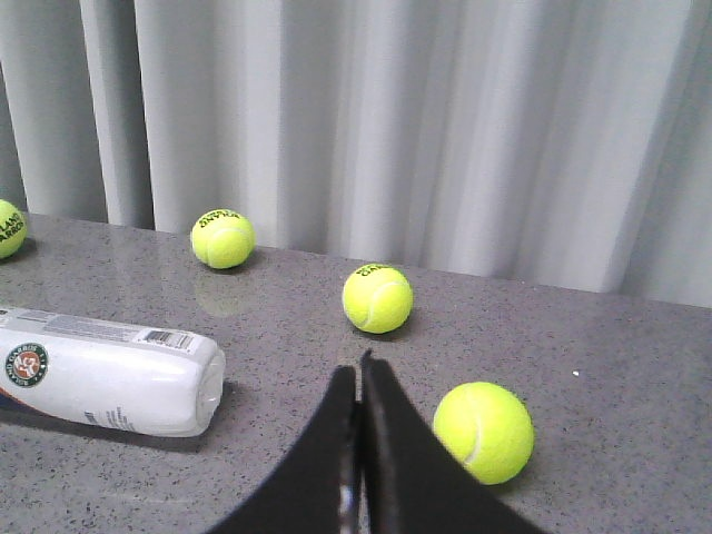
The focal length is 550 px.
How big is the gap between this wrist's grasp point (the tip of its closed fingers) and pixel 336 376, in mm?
14

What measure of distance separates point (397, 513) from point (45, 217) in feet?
2.529

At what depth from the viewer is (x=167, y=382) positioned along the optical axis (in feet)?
1.185

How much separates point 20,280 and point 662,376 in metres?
0.638

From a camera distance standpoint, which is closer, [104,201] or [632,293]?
[632,293]

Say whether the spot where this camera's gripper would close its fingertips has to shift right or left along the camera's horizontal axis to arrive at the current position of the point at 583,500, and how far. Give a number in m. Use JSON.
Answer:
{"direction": "right", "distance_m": 0.154}

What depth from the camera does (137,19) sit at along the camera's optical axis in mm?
595

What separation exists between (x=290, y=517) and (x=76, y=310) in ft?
1.756

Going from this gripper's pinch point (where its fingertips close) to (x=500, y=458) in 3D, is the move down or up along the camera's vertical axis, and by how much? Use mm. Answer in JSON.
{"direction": "down", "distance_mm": 99}

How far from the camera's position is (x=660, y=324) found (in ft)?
1.945

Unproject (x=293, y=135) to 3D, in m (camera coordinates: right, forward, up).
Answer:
(-0.068, 0.624, 0.136)

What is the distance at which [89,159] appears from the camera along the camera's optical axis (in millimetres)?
717

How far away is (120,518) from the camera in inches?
13.28

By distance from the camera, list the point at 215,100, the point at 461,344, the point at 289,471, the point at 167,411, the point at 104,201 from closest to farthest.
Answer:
the point at 289,471
the point at 167,411
the point at 461,344
the point at 215,100
the point at 104,201

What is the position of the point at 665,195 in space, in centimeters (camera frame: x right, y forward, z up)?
(36.0, 63.5, 6.8)

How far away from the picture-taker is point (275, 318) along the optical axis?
1.789ft

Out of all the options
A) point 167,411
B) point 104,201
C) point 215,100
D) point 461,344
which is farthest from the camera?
point 104,201

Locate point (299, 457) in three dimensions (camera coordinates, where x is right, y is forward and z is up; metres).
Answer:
(-0.008, 0.079, -0.029)

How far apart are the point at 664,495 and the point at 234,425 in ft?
1.015

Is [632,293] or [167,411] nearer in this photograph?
[167,411]

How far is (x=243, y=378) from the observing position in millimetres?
461

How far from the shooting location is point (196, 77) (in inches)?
25.05

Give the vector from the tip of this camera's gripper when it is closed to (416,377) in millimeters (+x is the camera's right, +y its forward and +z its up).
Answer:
(53, 362, -76)

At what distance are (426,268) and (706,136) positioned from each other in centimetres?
33.3

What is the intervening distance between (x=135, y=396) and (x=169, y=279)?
0.822ft

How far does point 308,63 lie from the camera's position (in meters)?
0.600

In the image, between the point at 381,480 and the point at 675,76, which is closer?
the point at 381,480
